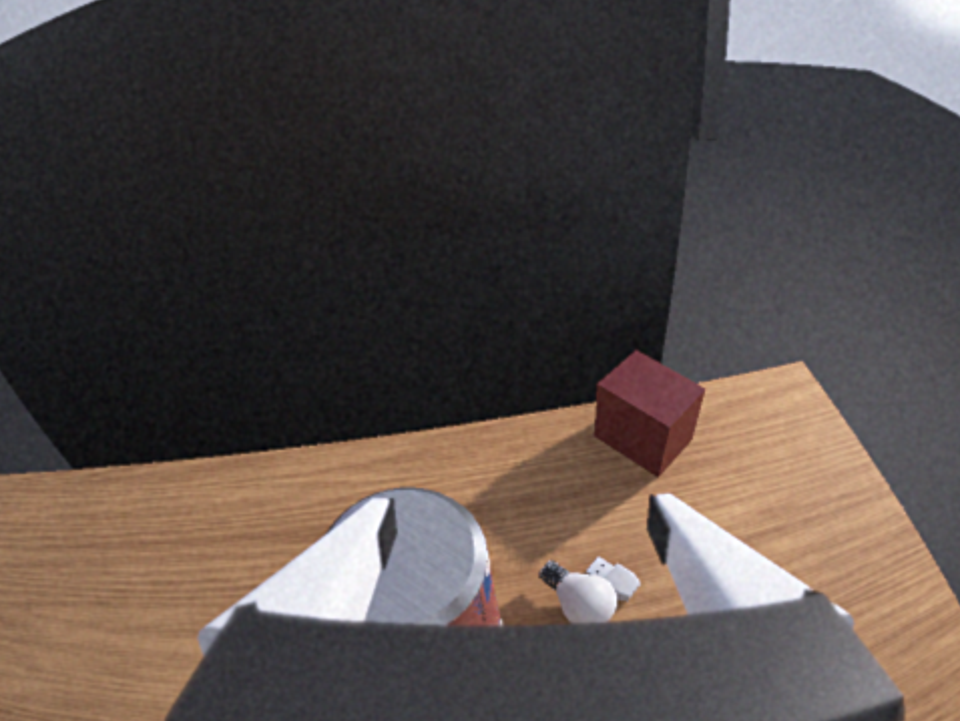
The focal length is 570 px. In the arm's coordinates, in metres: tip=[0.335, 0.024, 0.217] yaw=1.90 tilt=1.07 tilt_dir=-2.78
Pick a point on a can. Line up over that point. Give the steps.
Can: at (432, 563)
Going straight down, the gripper lands at: (535, 689)
Error right in the image ≈ -0.034 m
Error up in the image ≈ 0.017 m
Image right, in the arm's axes = (cos(yaw), sin(yaw)) = (cos(1.90), sin(1.90)) = (-0.323, 0.946)
Image up, in the arm's axes = (-sin(yaw), cos(yaw)) = (-0.946, -0.323)
Move = error right * image right + error up * image up = -0.034 * (-0.323, 0.946) + 0.017 * (-0.946, -0.323) = (-0.005, -0.038) m
New position = tip + move = (0.335, 0.024) + (-0.005, -0.038) = (0.330, -0.014) m
Distance to move = sqrt((-0.005)^2 + (-0.038)^2) = 0.038 m
Lined up before the move (within 0.02 m)? 0.038 >= 0.02, so no
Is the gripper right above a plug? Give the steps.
Plug: at (615, 577)
Going straight down, the gripper lands at: (535, 689)
Error right in the image ≈ 0.047 m
Error up in the image ≈ 0.060 m
Image right, in the arm's axes = (cos(yaw), sin(yaw)) = (cos(1.90), sin(1.90)) = (-0.323, 0.946)
Image up, in the arm's axes = (-sin(yaw), cos(yaw)) = (-0.946, -0.323)
Move = error right * image right + error up * image up = 0.047 * (-0.323, 0.946) + 0.060 * (-0.946, -0.323) = (-0.072, 0.025) m
New position = tip + move = (0.335, 0.024) + (-0.072, 0.025) = (0.263, 0.049) m
Distance to move = sqrt((-0.072)^2 + 0.025^2) = 0.076 m
Lined up (within 0.02 m)? 0.076 >= 0.02, so no
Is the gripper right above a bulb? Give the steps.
Bulb: at (581, 593)
Going straight down, the gripper lands at: (535, 689)
Error right in the image ≈ 0.026 m
Error up in the image ≈ 0.044 m
Image right, in the arm's axes = (cos(yaw), sin(yaw)) = (cos(1.90), sin(1.90)) = (-0.323, 0.946)
Image up, in the arm's axes = (-sin(yaw), cos(yaw)) = (-0.946, -0.323)
Move = error right * image right + error up * image up = 0.026 * (-0.323, 0.946) + 0.044 * (-0.946, -0.323) = (-0.050, 0.010) m
New position = tip + move = (0.335, 0.024) + (-0.050, 0.010) = (0.285, 0.034) m
Distance to move = sqrt((-0.050)^2 + 0.010^2) = 0.051 m
Lined up (within 0.02 m)? 0.051 >= 0.02, so no
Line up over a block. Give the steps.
Block: at (647, 412)
Going straight down, the gripper lands at: (535, 689)
Error right in the image ≈ 0.074 m
Error up in the image ≈ 0.148 m
Image right, in the arm's axes = (cos(yaw), sin(yaw)) = (cos(1.90), sin(1.90)) = (-0.323, 0.946)
Image up, in the arm's axes = (-sin(yaw), cos(yaw)) = (-0.946, -0.323)
Move = error right * image right + error up * image up = 0.074 * (-0.323, 0.946) + 0.148 * (-0.946, -0.323) = (-0.164, 0.022) m
New position = tip + move = (0.335, 0.024) + (-0.164, 0.022) = (0.171, 0.046) m
Distance to move = sqrt((-0.164)^2 + 0.022^2) = 0.165 m
Lined up before the move (within 0.02 m)? 0.165 >= 0.02, so no
